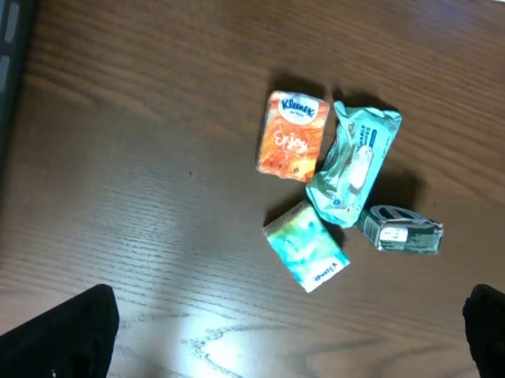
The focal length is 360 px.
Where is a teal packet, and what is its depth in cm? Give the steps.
Location: (340, 185)
Opposite edges: (331, 222), (369, 107)
Apparent size = sqrt((369 - 331)^2 + (222 - 107)^2) = 121 px
Physical size: about 11.0 cm
Distance from the camera = focal length * physical size / apparent size = 360 * 11.0 / 121 = 32.7 cm
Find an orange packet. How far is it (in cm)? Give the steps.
Location: (296, 113)
Opposite edges: (281, 177), (301, 94)
Apparent size = sqrt((301 - 281)^2 + (177 - 94)^2) = 85 px
Physical size: about 7.5 cm
Distance from the camera = focal length * physical size / apparent size = 360 * 7.5 / 85 = 31.8 cm
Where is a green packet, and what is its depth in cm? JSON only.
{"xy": [399, 230], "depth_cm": 31.5}
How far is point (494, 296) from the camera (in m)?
0.083
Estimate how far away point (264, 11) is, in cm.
32.1
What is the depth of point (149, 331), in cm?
35.4
